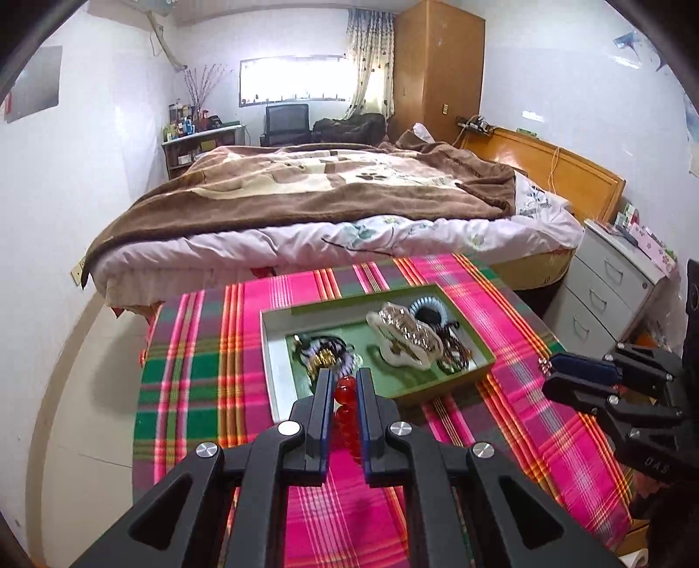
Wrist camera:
1. Compute the depth of the green tray at (441, 391) in camera coordinates.
10.3 inches.
2. Where along the depth axis is pixel (327, 342), counting from the camera?
11.7 inches.
3. In this picture, how far from the camera is pixel (457, 107)?
63.9 inches.
